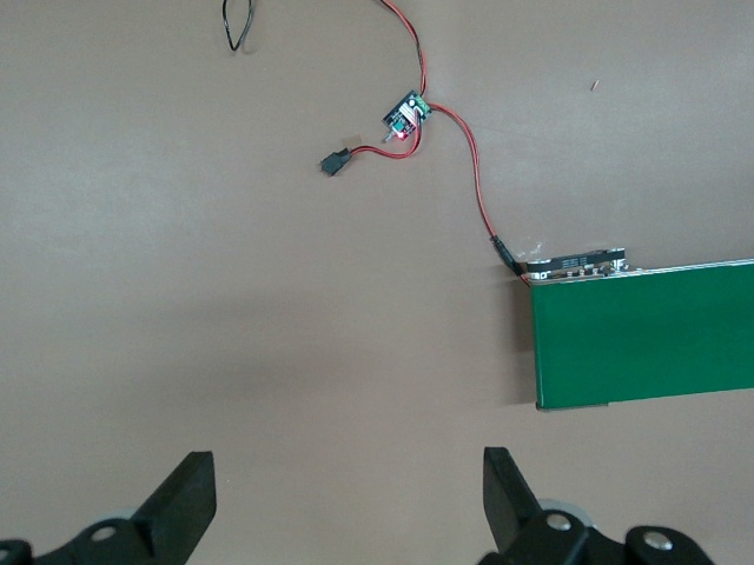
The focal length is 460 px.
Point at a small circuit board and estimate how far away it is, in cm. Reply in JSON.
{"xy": [402, 118], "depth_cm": 54.1}
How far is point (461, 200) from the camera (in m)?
0.565
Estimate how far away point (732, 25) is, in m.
0.524
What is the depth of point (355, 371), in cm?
60.4
